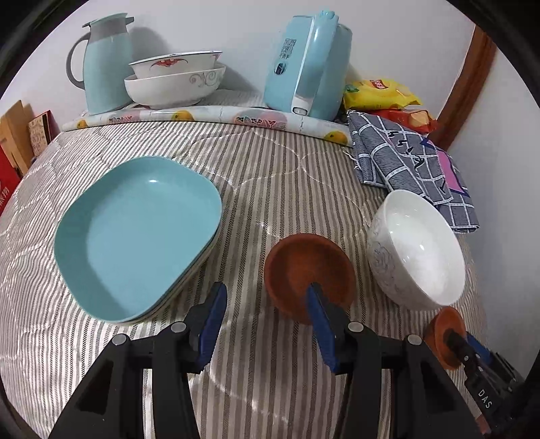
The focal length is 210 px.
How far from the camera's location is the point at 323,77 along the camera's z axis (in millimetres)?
247

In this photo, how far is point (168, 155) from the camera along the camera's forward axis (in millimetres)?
234

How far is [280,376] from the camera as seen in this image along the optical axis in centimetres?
12.7

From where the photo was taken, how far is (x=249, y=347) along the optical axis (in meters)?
0.137

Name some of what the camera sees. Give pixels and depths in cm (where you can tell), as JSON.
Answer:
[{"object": "white bowl", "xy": [417, 248], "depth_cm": 18.8}, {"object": "blue kettle", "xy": [307, 64], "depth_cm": 19.7}, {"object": "blue jug", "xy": [106, 64]}, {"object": "brown clay bowl", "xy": [309, 270], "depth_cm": 16.6}]

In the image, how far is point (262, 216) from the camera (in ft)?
0.663

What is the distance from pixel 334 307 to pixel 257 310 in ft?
0.254

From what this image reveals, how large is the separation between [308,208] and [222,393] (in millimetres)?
192

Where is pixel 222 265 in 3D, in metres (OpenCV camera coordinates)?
(-0.037, 0.026, 0.169)

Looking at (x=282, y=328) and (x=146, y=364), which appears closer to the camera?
(x=146, y=364)

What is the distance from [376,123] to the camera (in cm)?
25.7

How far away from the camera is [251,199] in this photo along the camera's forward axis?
21.2 centimetres

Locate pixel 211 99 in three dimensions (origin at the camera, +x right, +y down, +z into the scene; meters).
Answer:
(-0.112, -0.271, 0.342)

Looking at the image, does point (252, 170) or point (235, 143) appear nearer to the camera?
point (252, 170)

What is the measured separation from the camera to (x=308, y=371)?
13.1 cm

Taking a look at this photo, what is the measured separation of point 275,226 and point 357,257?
89mm

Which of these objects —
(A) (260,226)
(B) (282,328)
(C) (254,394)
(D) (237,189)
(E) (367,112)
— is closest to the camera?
(C) (254,394)

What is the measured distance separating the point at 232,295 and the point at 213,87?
1.100 feet
